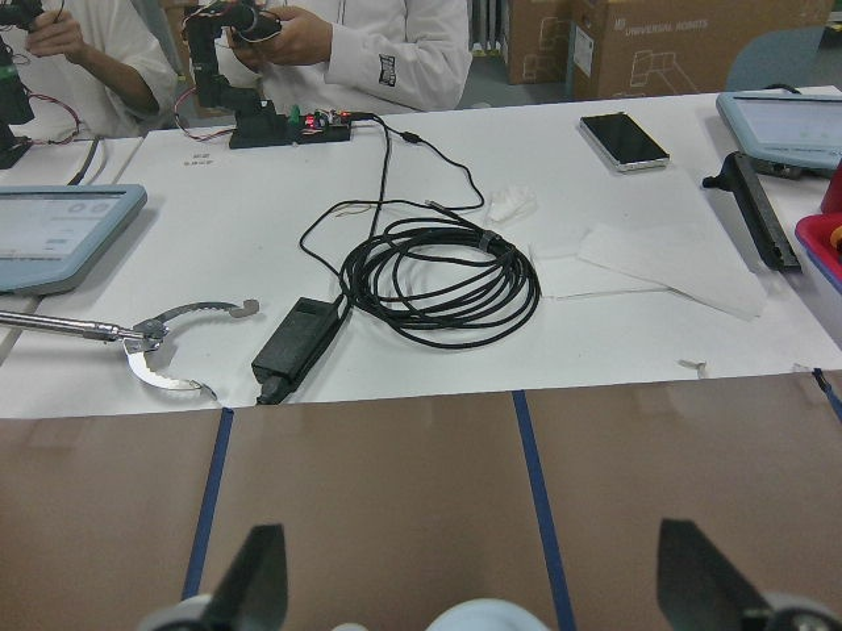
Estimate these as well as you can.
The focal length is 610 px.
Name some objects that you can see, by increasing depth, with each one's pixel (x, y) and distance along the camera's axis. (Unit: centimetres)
- black power adapter: [308, 329]; 62.9 cm
- silver metal claw tool: [148, 335]; 64.5 cm
- coiled black cable: [497, 291]; 68.6 cm
- white paper sheet: [562, 275]; 71.3 cm
- blue-gray plastic case: [34, 275]; 71.5 cm
- white paper sheet: [678, 257]; 72.4 cm
- black plastic bar: [737, 175]; 78.1 cm
- blue-gray plastic case: [788, 129]; 86.5 cm
- smartphone: [616, 137]; 92.1 cm

